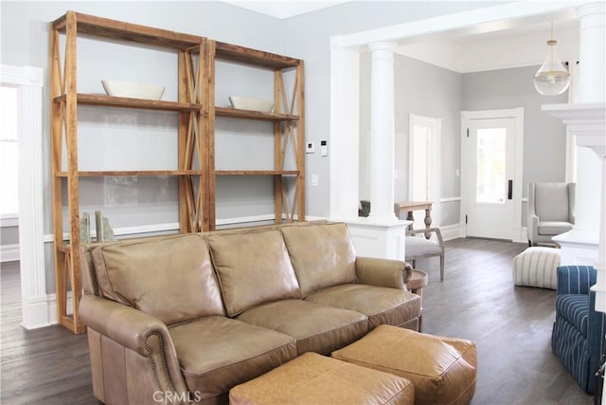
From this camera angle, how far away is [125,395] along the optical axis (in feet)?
7.89

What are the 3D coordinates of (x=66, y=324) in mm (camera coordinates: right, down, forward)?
(-1802, 932, 4062)

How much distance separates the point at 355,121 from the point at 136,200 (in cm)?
227

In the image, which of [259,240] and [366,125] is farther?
[366,125]

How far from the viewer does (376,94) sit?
5000 mm

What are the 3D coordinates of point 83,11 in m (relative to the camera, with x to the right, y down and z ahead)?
(-1.73, -1.50, 4.21)

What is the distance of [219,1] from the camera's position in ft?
16.9

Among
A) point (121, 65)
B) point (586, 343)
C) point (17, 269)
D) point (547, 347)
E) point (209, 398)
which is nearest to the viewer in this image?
point (209, 398)

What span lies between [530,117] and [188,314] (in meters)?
7.22

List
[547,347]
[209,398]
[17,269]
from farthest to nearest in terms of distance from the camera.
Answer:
[17,269] > [547,347] > [209,398]

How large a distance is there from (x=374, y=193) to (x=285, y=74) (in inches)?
65.7

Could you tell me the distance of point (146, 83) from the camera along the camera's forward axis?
450cm

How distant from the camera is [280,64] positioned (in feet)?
17.9

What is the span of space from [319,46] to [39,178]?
2908mm

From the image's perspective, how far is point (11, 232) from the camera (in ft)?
24.6

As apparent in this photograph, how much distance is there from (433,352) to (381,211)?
2.62 meters

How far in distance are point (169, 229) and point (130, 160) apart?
28.4 inches

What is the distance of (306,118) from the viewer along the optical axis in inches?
217

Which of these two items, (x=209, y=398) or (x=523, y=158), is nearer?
(x=209, y=398)

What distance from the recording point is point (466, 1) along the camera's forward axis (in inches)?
171

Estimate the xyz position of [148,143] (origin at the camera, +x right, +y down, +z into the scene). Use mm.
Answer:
(-1353, -513, 4656)

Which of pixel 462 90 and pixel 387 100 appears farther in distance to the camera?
pixel 462 90

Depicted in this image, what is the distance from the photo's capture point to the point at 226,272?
296 cm
